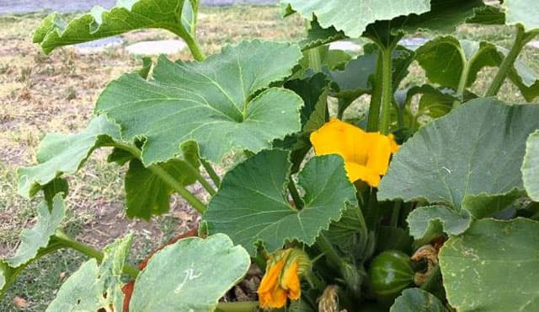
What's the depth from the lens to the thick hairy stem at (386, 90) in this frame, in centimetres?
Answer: 150.2 cm
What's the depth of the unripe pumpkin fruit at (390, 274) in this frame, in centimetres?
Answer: 139.4 cm
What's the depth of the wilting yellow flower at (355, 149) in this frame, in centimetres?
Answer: 144.5 cm
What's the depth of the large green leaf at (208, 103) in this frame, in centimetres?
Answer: 138.5 cm
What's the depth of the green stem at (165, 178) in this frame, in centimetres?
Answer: 154.1 cm
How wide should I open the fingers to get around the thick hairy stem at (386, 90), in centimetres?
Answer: 1.5 cm
